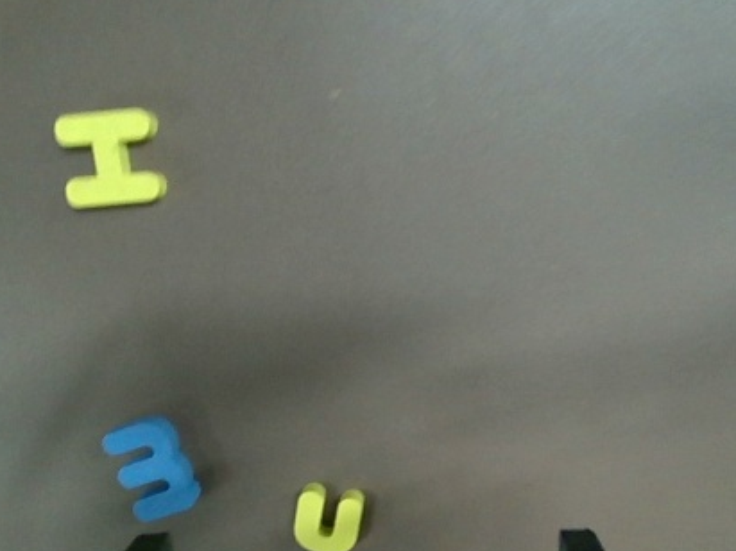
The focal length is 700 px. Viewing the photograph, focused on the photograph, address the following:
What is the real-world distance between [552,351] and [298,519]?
0.363ft

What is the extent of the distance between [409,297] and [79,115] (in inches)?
4.90

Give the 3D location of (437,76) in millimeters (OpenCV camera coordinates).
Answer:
(23, -65, 228)

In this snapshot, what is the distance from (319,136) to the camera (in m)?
0.23

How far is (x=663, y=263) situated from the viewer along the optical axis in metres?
0.23

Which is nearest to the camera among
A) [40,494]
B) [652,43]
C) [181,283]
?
[652,43]

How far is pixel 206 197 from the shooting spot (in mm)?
242

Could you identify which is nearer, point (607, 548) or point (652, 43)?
point (652, 43)

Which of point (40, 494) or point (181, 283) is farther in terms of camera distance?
point (40, 494)

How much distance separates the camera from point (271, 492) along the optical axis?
0.26 metres

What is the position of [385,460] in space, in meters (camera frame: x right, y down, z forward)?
(0.007, 0.068, 0.253)

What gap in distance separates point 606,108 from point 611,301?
65 mm

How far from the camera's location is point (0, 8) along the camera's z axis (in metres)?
0.24

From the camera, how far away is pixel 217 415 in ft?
0.84

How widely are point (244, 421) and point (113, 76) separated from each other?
0.419 feet

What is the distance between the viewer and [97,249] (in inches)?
9.80

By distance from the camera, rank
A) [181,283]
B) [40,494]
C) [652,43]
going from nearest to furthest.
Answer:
[652,43] < [181,283] < [40,494]

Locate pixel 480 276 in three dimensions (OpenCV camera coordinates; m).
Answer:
(0.039, 0.000, 0.238)

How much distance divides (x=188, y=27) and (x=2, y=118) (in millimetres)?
72

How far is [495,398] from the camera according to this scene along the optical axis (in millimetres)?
245

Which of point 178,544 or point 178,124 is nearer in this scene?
point 178,124

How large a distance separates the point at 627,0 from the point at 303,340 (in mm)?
157

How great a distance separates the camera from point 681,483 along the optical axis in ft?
0.80
